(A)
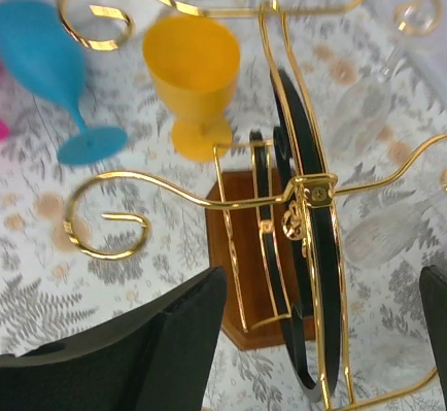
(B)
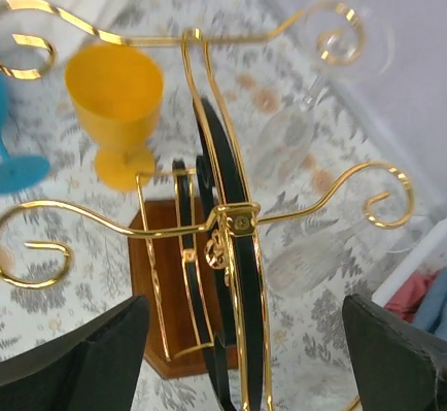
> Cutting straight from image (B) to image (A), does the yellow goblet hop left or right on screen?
right
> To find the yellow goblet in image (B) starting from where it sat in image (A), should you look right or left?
left
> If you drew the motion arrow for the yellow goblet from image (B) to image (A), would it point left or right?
right
